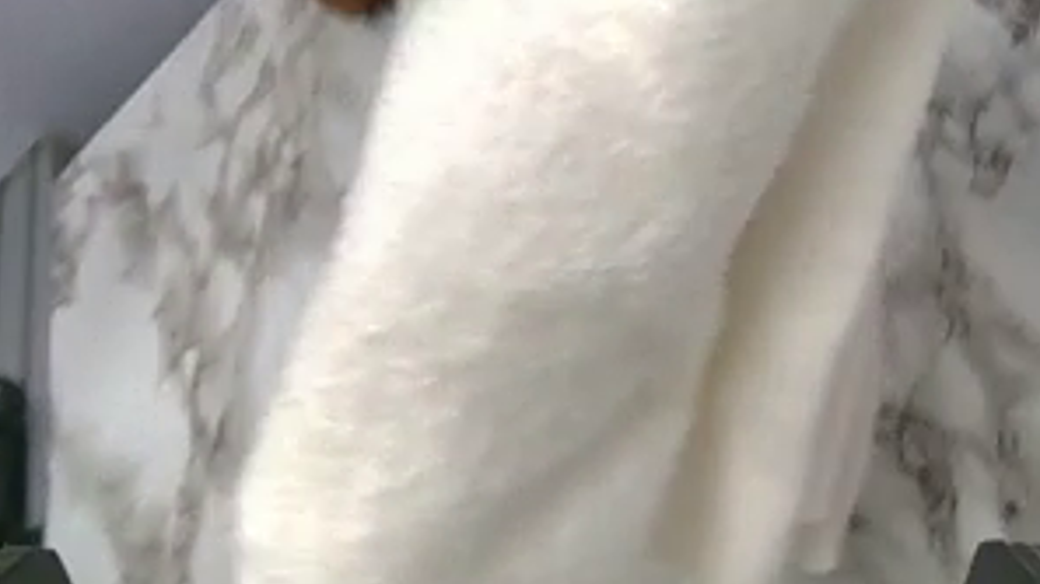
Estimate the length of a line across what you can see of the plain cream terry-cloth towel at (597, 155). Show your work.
Actual size ≈ 7.6 cm
Endpoints: (377, 107), (890, 219)
Size in the image = √((890 − 377)² + (219 − 107)²) = 525 px
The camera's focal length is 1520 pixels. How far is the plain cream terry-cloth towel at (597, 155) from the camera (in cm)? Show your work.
Distance = focal length × actual size ÷ size in the image = 1520 × 7.6 ÷ 525 = 22.0 cm
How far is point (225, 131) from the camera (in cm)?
63.8
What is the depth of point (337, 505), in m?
0.22
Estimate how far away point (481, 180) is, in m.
0.20
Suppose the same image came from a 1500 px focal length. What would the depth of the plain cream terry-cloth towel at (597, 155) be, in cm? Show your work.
Distance = focal length × actual size ÷ size in the image = 1500 × 7.6 ÷ 525 = 21.7 cm
